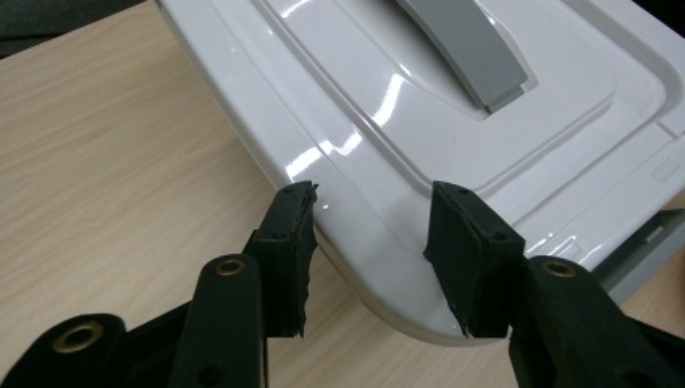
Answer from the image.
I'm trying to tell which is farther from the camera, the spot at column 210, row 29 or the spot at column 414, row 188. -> the spot at column 210, row 29
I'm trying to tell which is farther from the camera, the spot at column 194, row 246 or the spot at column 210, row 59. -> the spot at column 194, row 246
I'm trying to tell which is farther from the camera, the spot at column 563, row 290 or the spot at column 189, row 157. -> the spot at column 189, row 157
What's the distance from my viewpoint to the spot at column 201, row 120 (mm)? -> ~275 millimeters
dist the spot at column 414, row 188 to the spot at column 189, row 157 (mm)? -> ~185 millimeters
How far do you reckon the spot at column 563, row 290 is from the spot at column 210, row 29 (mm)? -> ~175 millimeters
